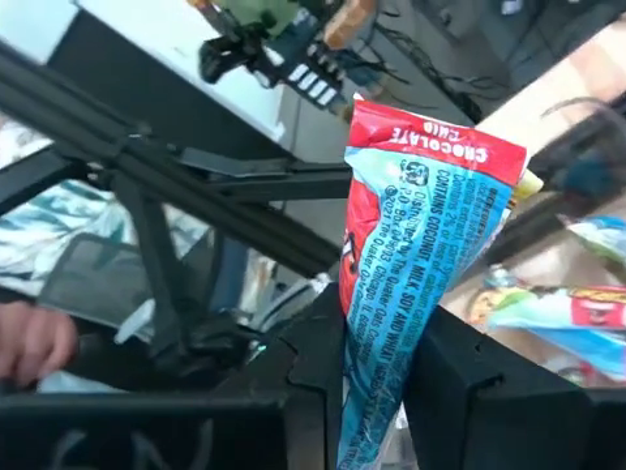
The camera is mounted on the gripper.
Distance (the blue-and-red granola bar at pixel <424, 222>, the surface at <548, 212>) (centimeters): 30
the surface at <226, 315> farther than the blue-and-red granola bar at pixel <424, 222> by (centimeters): 49
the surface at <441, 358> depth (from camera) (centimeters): 7
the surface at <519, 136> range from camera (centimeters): 42
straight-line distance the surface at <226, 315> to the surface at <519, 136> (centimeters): 41
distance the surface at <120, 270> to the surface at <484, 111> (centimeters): 183
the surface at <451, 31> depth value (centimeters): 205
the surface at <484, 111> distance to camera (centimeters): 149
